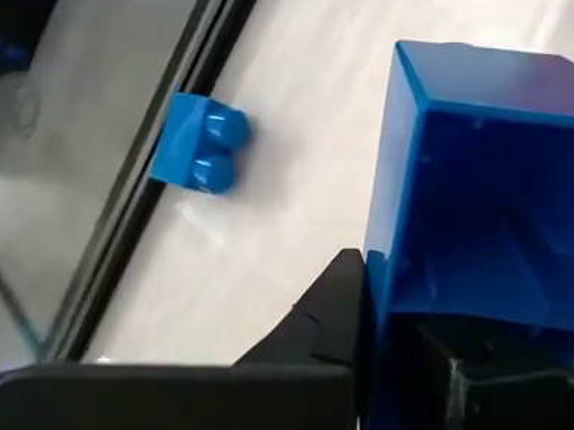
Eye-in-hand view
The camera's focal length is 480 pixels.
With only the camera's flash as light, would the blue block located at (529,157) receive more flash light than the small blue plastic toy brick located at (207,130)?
Yes
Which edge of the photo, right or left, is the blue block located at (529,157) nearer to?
Right
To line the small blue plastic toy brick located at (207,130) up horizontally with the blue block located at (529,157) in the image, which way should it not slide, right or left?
Left
